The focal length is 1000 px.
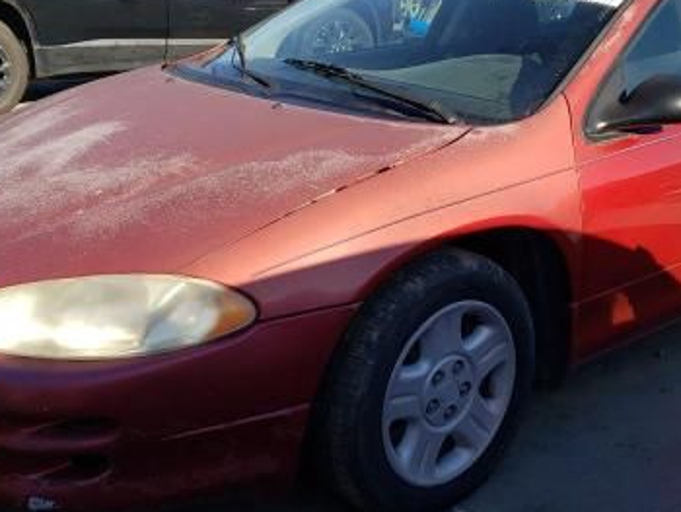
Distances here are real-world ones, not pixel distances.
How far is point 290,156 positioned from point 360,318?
49cm

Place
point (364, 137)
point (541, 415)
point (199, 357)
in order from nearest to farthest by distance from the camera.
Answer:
1. point (199, 357)
2. point (364, 137)
3. point (541, 415)

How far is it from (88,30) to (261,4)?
4.79 ft

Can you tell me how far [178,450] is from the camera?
221cm

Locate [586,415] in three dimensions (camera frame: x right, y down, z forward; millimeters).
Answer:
(775, 502, 3141)

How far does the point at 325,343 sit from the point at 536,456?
952 mm

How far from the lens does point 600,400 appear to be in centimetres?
324

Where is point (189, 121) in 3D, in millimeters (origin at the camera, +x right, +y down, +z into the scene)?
(-438, -392, 2952)

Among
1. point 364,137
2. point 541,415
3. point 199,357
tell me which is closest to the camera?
point 199,357

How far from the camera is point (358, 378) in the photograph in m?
2.33

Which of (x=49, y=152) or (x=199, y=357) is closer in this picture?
(x=199, y=357)

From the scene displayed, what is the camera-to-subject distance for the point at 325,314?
226cm

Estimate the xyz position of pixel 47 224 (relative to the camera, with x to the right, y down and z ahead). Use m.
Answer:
(-0.69, -0.08, 2.43)

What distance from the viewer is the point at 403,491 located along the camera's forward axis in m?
2.52

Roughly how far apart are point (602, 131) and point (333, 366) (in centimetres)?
107

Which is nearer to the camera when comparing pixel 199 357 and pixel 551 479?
pixel 199 357

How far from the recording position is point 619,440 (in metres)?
2.99

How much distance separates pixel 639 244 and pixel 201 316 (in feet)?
4.60

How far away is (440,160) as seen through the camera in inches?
99.6

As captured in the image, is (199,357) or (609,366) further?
(609,366)

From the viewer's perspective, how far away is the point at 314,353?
2.27 metres

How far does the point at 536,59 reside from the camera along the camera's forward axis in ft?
9.59

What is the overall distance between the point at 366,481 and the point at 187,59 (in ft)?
6.51
